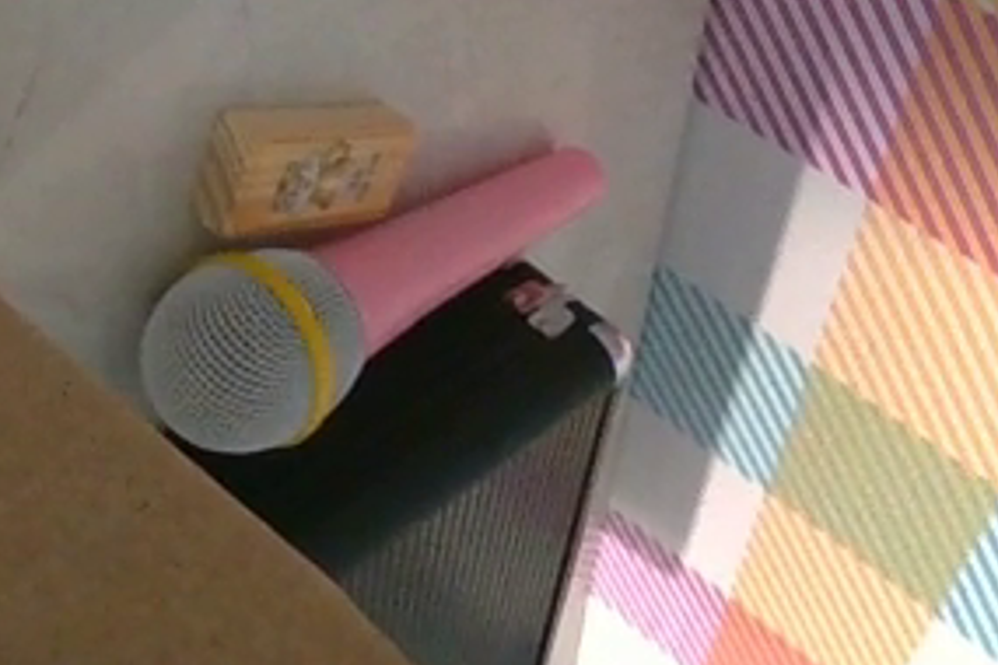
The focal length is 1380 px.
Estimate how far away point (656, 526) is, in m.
0.69
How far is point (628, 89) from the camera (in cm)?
47.8
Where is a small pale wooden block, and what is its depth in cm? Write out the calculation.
Pixel: (299, 166)
Endpoints: (300, 107), (309, 236)
Size in the image = sqrt((309 - 300)**2 + (236 - 107)**2) = 129 px
Physical size ~ 3.5 cm
Distance from the camera = focal length * physical size / size in the image = 1380 * 3.5 / 129 = 37.4 cm
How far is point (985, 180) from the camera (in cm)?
44.7
